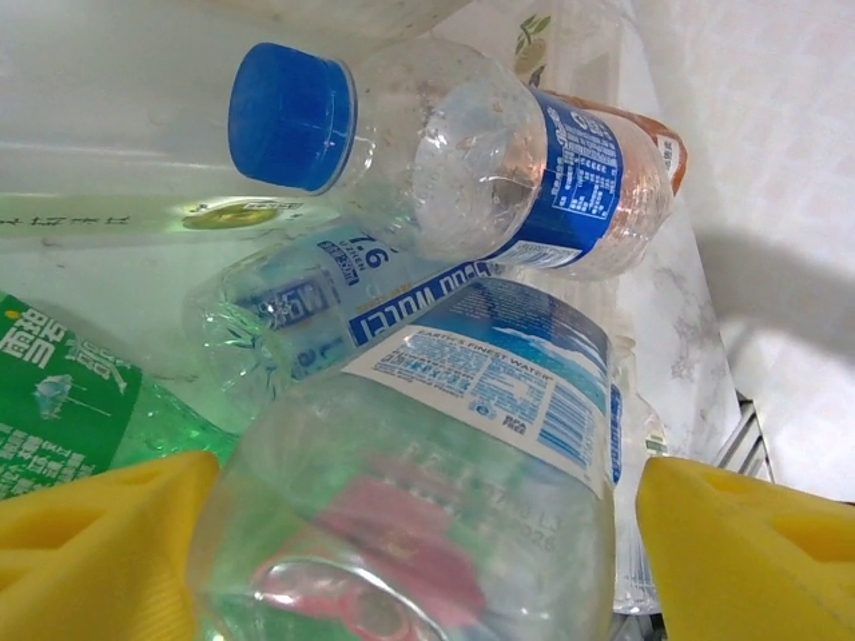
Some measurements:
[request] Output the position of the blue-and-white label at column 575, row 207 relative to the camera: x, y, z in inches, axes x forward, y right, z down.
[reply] (6.2, 1.8, -1.3)
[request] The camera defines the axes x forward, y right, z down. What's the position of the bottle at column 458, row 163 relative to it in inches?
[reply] (5.1, 0.3, -1.5)
